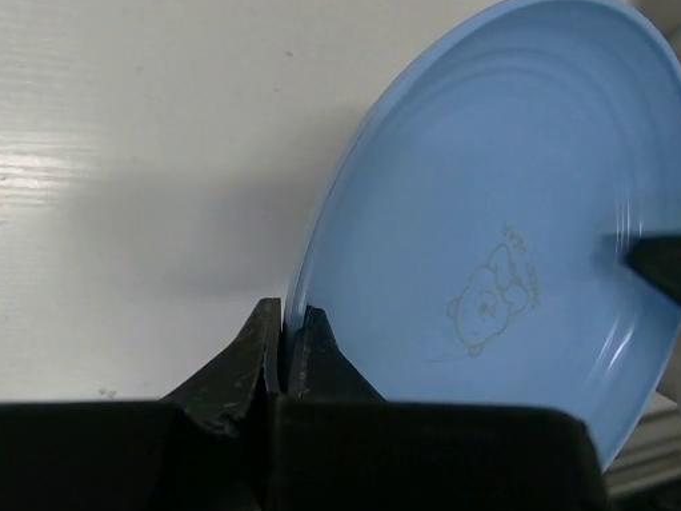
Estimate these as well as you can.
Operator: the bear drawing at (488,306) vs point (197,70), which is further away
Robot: point (197,70)
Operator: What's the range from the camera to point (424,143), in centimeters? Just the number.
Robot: 15.9
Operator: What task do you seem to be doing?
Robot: Picking up or moving a plate.
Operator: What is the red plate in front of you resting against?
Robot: The plate isn't red; it is light blue, and it is held between your gripper's fingers.
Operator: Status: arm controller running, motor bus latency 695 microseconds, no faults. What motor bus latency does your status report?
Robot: The reported motor bus latency is 695 microseconds.
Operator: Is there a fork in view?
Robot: No, there isn't.
